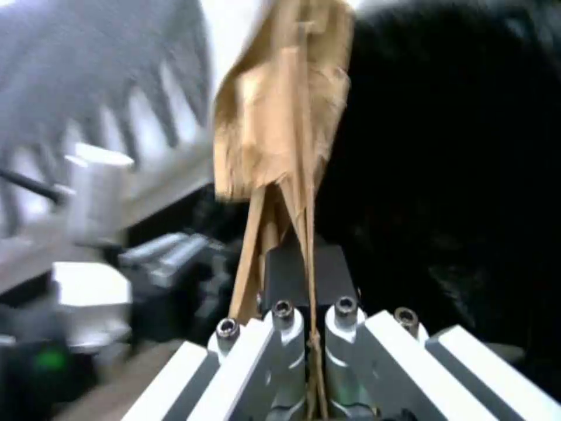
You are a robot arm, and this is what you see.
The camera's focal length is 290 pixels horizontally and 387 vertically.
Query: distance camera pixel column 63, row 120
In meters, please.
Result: Around 0.381 meters.
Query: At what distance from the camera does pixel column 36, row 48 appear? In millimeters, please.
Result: Around 365 millimeters.
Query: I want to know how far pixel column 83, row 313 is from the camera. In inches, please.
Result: Around 6.2 inches.
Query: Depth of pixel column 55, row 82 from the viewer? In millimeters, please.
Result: Around 373 millimeters.
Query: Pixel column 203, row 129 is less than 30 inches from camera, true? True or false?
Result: True.
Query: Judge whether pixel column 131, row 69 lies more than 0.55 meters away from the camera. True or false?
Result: False.
